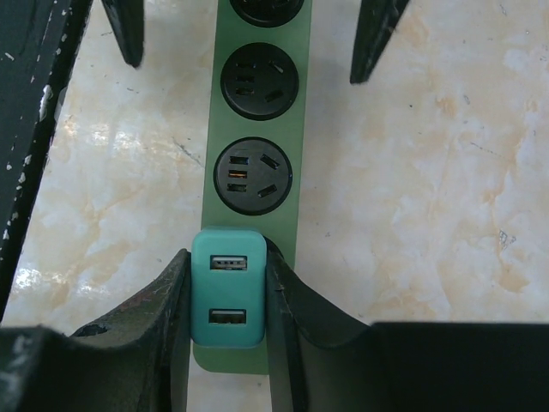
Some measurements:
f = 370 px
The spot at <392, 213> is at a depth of 8.7 in.
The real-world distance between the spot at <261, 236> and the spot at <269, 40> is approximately 3.9 in.
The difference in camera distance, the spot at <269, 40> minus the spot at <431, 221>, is -2.1 in.
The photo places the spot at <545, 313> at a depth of 9.5 in.
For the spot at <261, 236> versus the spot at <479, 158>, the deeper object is the spot at <479, 158>.
